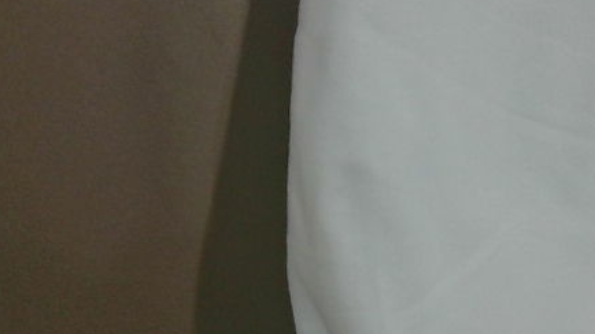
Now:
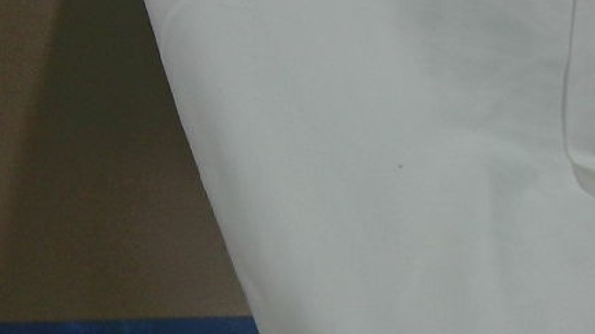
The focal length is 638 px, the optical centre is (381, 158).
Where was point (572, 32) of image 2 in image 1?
out of view
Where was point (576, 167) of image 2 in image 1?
out of view
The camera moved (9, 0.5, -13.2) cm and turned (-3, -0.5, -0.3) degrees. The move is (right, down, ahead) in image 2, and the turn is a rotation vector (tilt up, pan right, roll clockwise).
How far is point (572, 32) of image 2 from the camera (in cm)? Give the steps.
Same point in image 1: out of view, so can't triangulate
Depth by eye ≈ 39.1 cm
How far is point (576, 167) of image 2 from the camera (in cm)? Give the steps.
Same point in image 1: out of view, so can't triangulate
Depth by eye ≈ 39.3 cm
